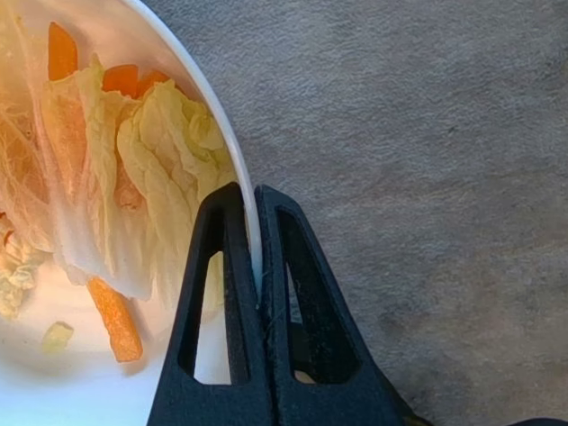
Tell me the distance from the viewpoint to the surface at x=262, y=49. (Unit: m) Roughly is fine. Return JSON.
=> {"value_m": 0.71}
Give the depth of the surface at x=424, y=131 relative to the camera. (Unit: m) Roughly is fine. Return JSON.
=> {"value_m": 0.72}
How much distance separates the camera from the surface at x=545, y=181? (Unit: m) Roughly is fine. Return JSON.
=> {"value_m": 0.72}
